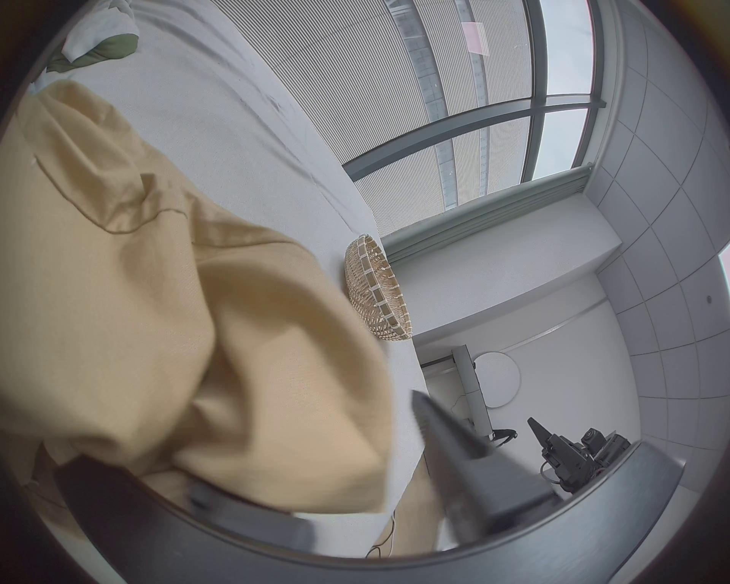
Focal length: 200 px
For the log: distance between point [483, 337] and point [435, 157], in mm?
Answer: 1954
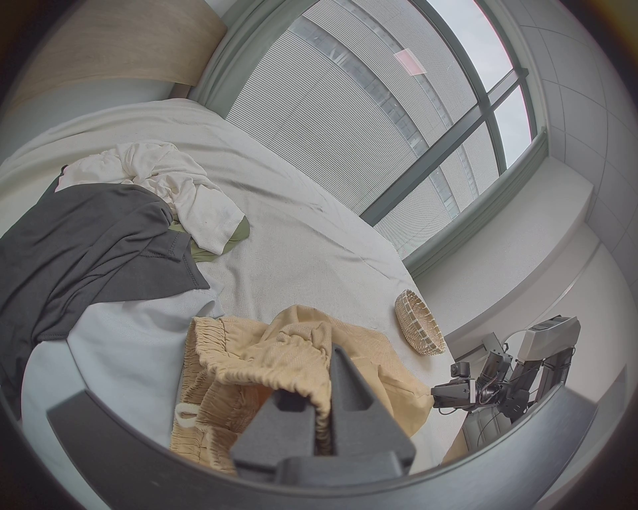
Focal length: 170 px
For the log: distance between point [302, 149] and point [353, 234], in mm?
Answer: 713
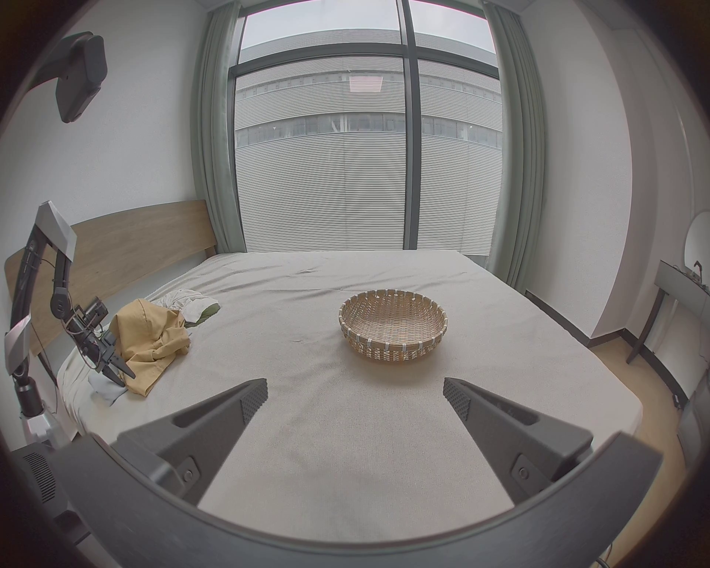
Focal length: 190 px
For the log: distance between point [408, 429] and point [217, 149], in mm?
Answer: 1830
